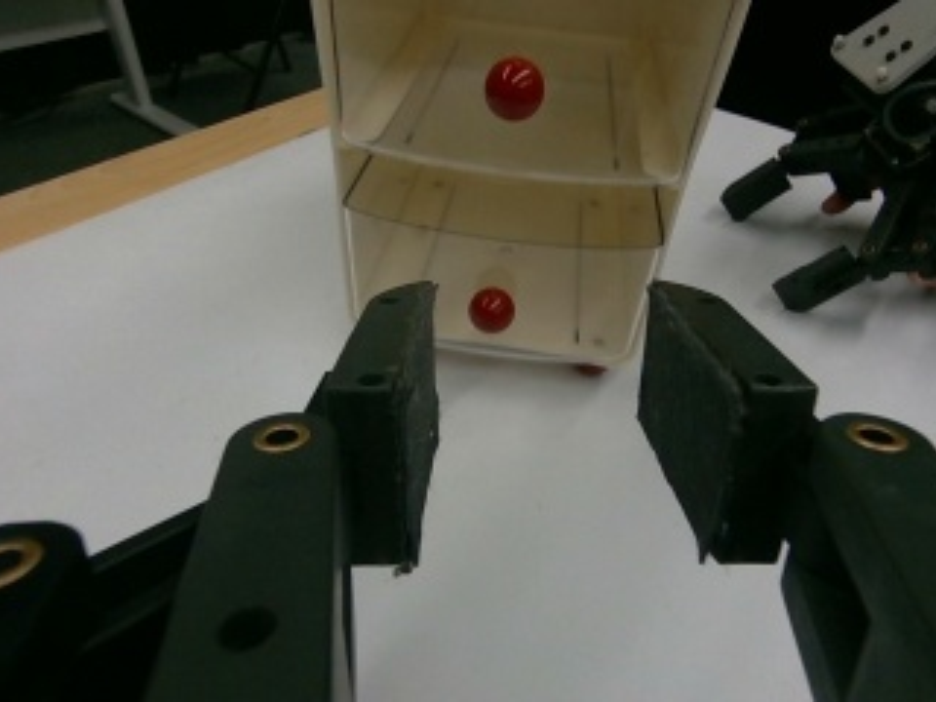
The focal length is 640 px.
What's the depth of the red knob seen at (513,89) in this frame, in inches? It's 7.0 in away.
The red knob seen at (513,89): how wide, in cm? About 1.6 cm across.
